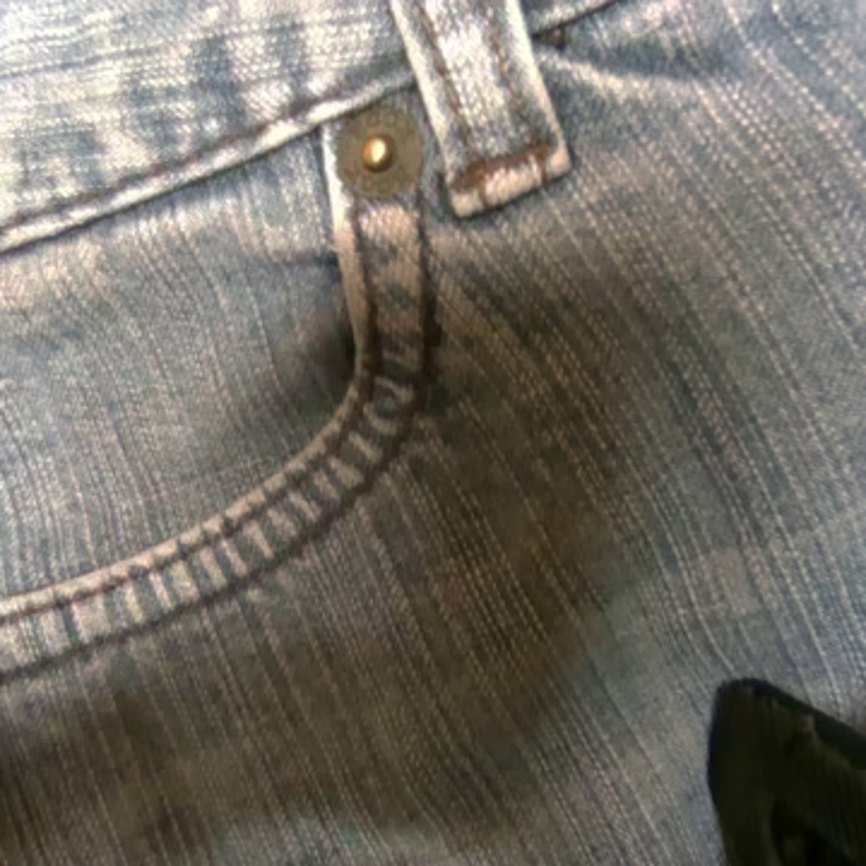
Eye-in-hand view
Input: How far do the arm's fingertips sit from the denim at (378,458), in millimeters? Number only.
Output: 34
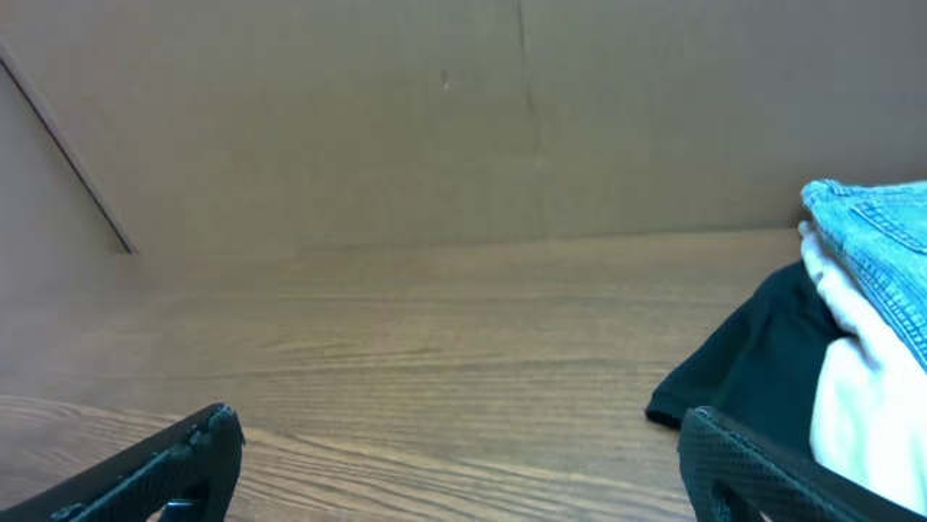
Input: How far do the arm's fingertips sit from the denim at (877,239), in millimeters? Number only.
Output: 407
